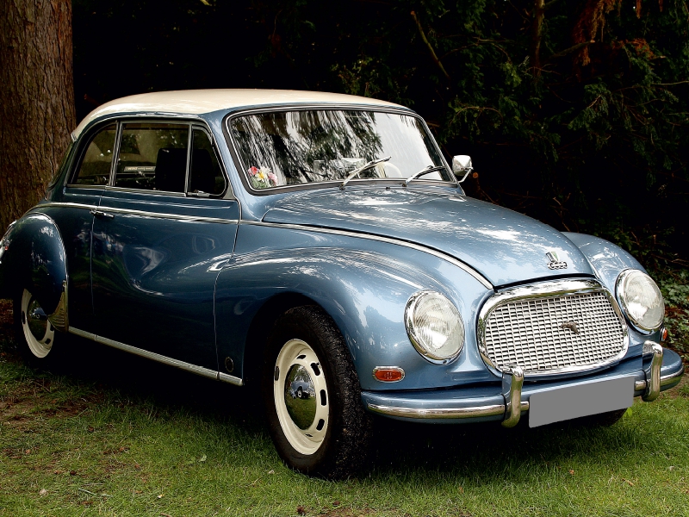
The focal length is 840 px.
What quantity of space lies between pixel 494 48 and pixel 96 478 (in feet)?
19.5

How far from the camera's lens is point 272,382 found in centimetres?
418

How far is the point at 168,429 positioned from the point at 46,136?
3.95m

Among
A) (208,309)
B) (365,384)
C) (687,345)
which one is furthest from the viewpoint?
(687,345)

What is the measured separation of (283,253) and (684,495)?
7.14ft

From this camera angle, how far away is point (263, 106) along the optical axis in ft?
16.2

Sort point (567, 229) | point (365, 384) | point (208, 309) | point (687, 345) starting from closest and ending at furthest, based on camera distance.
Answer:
point (365, 384) < point (208, 309) < point (687, 345) < point (567, 229)

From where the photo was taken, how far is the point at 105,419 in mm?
5031

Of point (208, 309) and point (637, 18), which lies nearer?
point (208, 309)

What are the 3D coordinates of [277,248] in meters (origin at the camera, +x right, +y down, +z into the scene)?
(-0.34, -0.05, 4.30)

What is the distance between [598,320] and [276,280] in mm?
1563

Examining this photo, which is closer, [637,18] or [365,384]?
[365,384]

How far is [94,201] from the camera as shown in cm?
550

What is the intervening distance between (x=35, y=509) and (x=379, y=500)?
5.05ft

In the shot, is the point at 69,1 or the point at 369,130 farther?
the point at 69,1

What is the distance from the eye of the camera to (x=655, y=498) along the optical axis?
3762mm

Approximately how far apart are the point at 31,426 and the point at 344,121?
2610mm

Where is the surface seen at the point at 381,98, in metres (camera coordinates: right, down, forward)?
(0.38, -1.64, 8.59)

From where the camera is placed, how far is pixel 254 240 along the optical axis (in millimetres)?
4449

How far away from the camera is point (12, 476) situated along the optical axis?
13.5ft

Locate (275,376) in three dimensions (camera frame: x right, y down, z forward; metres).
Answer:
(-0.35, 0.59, 4.17)

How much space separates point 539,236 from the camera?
4246 mm

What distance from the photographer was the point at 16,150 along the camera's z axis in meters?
7.64
